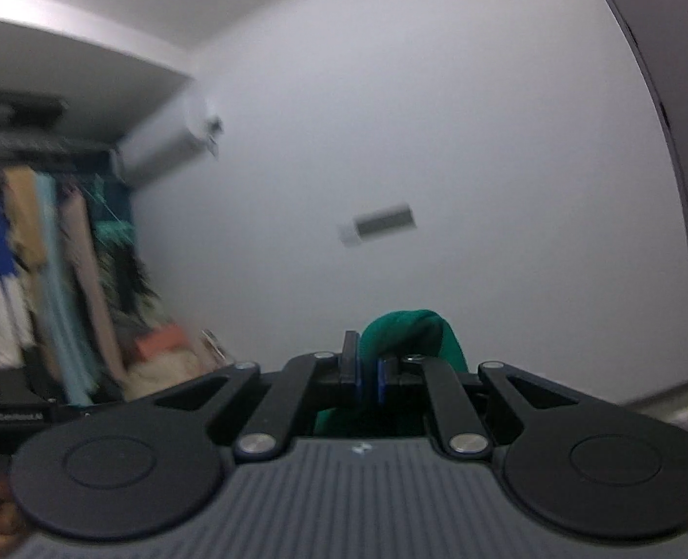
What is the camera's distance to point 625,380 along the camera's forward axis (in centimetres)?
129.9

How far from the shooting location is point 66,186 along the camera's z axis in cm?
158.9

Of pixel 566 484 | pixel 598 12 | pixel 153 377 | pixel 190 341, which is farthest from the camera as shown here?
pixel 190 341

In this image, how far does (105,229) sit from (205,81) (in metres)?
1.102

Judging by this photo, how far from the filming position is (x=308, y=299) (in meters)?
1.868

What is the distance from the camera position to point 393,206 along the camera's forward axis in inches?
63.93

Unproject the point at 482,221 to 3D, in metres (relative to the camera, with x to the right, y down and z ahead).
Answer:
(0.600, -0.246, 1.481)

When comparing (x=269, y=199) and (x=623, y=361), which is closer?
(x=623, y=361)

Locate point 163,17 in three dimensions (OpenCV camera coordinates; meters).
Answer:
(-1.083, -1.481, 1.507)

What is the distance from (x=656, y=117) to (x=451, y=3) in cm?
113.3

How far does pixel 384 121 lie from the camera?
61.97 inches

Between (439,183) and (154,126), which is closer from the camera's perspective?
(439,183)

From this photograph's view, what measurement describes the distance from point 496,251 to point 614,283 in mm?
581

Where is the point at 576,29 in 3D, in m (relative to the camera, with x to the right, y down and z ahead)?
(1.073, -1.150, 1.124)

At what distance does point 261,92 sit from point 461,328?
1624 millimetres

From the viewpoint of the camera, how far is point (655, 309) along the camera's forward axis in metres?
1.204

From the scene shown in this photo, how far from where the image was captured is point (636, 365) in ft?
4.164

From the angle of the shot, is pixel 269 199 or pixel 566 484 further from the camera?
pixel 269 199

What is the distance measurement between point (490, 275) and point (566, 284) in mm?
353

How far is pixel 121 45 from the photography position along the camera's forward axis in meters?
1.404

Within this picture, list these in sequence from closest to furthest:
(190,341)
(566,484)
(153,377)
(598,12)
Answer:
(566,484) → (598,12) → (153,377) → (190,341)

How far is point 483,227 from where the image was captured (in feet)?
4.862

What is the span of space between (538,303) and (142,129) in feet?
8.302
